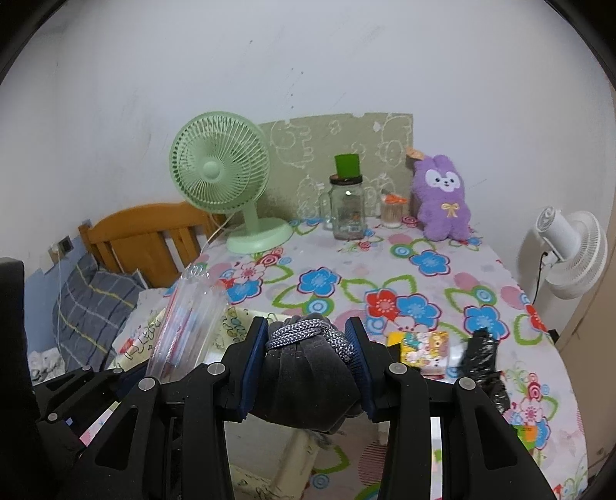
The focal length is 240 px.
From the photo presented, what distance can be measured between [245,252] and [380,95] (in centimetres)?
50.3

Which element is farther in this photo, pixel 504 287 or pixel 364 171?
pixel 364 171

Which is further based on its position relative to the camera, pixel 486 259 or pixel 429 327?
pixel 486 259

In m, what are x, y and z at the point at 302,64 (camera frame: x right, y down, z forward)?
(-0.009, -0.491, 0.431)

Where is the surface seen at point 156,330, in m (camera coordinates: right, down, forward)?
(-0.166, 0.075, 0.217)

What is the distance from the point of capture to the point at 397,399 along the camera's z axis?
6.3 cm

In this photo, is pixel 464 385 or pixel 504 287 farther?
pixel 504 287

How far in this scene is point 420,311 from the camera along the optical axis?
0.311 m

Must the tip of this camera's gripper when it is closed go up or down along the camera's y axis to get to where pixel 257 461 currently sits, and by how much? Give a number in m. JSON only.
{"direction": "down", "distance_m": 0.149}

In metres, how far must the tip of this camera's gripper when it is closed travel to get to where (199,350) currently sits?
0.078

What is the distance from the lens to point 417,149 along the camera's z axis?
50.4 centimetres

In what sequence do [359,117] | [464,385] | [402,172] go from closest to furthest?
[464,385]
[359,117]
[402,172]

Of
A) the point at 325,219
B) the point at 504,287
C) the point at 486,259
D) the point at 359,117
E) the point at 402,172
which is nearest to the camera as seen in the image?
the point at 504,287

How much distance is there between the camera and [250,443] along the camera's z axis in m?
0.177

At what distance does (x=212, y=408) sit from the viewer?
5.5 centimetres

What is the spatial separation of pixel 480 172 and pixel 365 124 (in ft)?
1.138

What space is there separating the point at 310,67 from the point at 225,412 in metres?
0.647

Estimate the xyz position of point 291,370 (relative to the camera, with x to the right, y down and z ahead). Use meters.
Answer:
(-0.006, 0.042, 0.087)

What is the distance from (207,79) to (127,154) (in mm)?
425

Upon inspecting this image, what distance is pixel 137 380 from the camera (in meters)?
0.108

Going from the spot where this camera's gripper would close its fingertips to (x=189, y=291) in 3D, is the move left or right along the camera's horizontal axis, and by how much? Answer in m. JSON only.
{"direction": "left", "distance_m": 0.080}

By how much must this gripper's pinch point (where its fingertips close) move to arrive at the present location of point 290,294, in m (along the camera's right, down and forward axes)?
(-0.027, 0.014, 0.261)

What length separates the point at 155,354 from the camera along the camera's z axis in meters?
0.123

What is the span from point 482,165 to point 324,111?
45.4cm

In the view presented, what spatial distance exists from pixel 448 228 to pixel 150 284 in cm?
111.0

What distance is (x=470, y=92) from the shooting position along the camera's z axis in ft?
1.230

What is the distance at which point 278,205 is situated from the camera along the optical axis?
65.8cm
